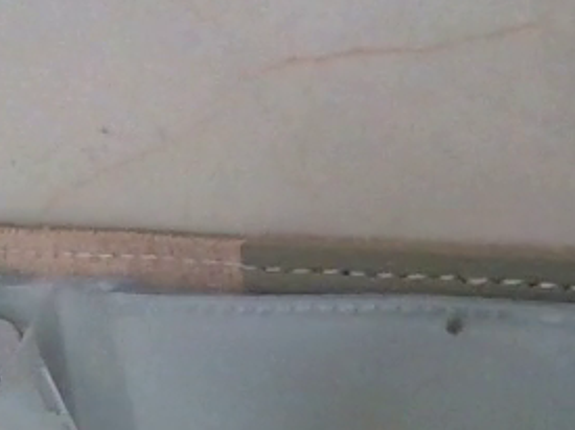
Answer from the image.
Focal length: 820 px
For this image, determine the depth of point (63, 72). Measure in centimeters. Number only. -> 9.7
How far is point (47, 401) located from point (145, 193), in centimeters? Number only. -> 3.1
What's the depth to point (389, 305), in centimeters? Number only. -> 7.9
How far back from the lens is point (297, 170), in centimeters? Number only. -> 8.4
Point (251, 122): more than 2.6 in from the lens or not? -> Yes
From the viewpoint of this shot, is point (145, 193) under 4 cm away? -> No
